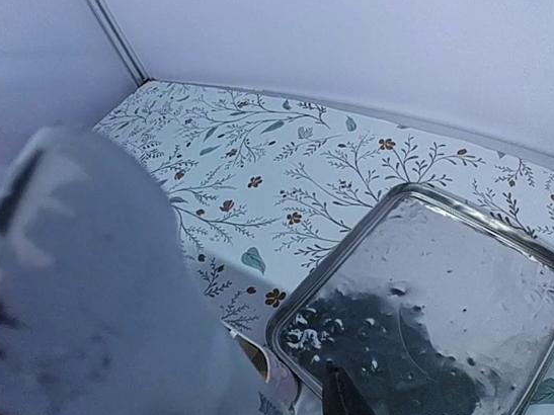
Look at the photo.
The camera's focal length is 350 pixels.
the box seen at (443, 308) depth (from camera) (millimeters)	219
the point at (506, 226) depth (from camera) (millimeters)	236
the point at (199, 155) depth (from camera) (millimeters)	443
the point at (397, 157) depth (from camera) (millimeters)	327
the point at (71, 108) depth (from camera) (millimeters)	677
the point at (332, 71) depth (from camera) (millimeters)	407
